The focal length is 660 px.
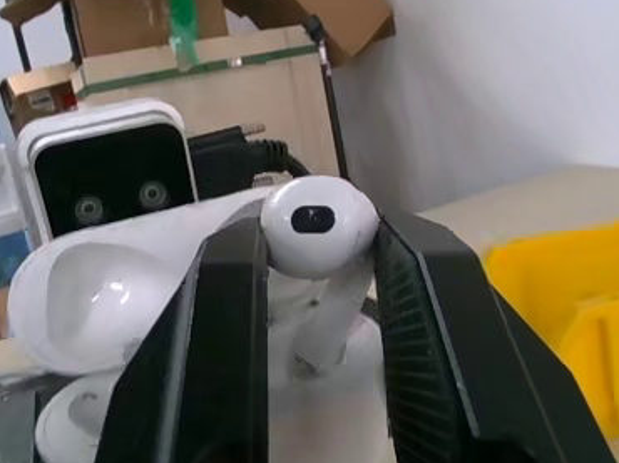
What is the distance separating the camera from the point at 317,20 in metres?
1.027

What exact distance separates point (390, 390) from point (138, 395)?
0.107ft

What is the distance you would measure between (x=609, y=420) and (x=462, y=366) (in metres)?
0.328

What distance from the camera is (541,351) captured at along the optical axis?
0.221ft

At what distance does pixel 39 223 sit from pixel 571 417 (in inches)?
5.87

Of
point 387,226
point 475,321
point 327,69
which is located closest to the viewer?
point 475,321

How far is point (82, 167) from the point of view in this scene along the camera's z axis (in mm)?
169

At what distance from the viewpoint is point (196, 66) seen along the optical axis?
0.977m

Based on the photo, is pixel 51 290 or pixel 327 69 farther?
pixel 327 69

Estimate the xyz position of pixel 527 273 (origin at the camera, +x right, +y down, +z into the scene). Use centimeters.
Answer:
(14.5, 2.7, 44.6)

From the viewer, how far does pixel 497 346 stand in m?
0.066

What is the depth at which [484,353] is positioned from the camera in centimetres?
6.5

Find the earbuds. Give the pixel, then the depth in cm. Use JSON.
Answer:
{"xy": [317, 223], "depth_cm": 9.3}

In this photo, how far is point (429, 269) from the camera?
7.5 centimetres

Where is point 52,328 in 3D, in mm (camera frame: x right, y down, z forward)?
(-59, 22, 149)

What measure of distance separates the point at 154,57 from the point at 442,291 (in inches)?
37.49

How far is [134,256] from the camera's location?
0.162 metres

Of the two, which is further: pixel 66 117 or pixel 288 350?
pixel 66 117
